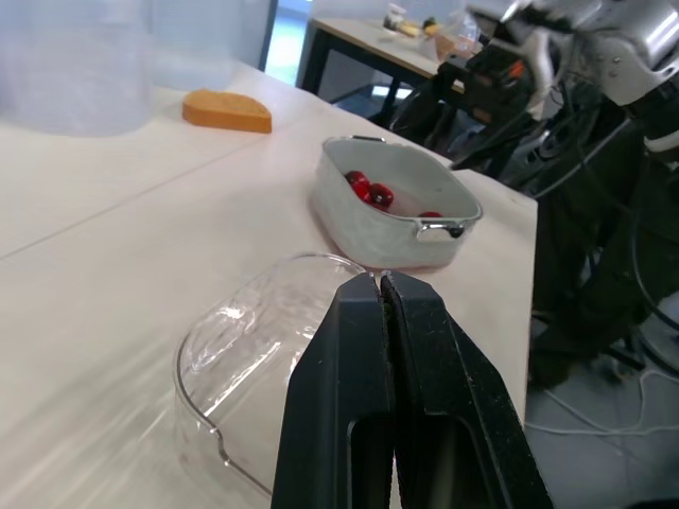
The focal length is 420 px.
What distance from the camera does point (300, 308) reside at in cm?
32.2

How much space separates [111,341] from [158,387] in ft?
0.148

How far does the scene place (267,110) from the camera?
58.7 cm

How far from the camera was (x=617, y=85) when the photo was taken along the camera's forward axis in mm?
325

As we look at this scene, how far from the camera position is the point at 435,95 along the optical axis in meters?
0.348

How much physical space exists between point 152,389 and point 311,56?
1296 millimetres

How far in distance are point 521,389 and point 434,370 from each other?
1.092 ft

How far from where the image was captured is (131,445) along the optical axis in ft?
0.725

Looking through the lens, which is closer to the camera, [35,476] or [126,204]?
[35,476]

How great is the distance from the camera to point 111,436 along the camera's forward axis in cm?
22.2

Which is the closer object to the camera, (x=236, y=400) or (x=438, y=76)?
(x=236, y=400)

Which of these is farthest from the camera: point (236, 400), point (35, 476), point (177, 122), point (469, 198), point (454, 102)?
point (177, 122)

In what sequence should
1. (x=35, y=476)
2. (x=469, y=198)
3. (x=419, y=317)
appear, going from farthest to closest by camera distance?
(x=469, y=198) > (x=35, y=476) > (x=419, y=317)

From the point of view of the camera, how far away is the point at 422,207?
48.6 centimetres

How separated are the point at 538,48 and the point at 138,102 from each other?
411mm

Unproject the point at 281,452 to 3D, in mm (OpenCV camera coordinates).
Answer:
(-9, 28, 59)

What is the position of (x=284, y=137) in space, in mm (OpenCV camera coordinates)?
(-81, -167, 590)

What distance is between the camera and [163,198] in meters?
0.399

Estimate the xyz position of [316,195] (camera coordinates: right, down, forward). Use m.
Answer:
(-0.026, -0.061, 0.426)

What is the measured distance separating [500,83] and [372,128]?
0.433 m

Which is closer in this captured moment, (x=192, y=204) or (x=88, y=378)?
(x=88, y=378)

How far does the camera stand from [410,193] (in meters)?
0.496

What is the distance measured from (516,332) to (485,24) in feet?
0.894
